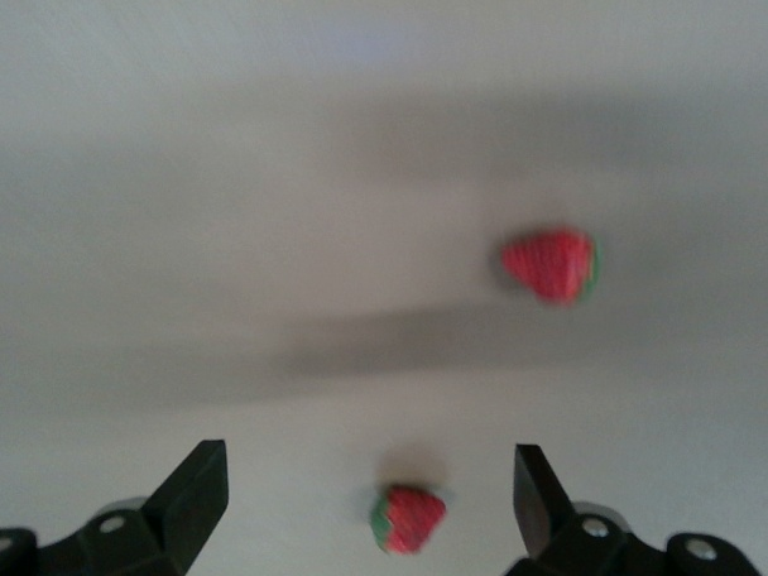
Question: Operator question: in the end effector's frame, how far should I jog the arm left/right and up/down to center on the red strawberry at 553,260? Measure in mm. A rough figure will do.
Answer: 68 millimetres to the right, 62 millimetres up.

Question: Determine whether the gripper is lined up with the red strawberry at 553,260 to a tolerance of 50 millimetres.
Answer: No.

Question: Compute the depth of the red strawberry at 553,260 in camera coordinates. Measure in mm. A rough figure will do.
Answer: 189 millimetres.

